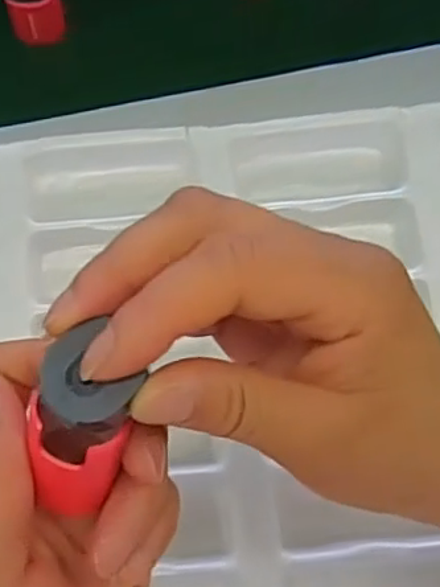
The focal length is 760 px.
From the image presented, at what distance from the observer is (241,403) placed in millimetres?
200

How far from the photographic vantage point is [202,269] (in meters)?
0.183

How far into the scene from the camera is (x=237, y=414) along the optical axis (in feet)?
0.655

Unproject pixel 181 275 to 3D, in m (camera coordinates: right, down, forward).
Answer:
(-0.009, -0.004, 0.184)

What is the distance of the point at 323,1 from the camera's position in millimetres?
534

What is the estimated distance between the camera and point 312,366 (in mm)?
210

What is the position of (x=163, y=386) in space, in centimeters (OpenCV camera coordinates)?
(-1.5, 2.4, 19.2)

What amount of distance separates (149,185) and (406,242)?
138 mm

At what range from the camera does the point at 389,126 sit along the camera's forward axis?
16.52 inches

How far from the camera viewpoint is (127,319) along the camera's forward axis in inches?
7.20

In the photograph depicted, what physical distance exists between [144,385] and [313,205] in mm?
241

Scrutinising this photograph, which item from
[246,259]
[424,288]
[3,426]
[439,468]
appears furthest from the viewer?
[424,288]

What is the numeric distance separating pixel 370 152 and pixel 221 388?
0.839ft

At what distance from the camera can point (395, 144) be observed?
1.373ft

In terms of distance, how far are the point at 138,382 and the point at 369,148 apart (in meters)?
0.270

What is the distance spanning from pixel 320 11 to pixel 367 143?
161mm

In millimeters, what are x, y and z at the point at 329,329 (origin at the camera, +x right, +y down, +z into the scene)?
(28, 10, 202)

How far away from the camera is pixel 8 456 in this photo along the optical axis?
0.205m

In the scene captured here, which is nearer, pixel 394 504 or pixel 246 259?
pixel 246 259

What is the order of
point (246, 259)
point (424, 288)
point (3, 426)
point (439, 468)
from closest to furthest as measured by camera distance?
1. point (246, 259)
2. point (3, 426)
3. point (439, 468)
4. point (424, 288)

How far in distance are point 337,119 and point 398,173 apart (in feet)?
0.143

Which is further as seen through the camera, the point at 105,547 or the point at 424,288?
the point at 424,288

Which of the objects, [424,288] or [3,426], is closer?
[3,426]
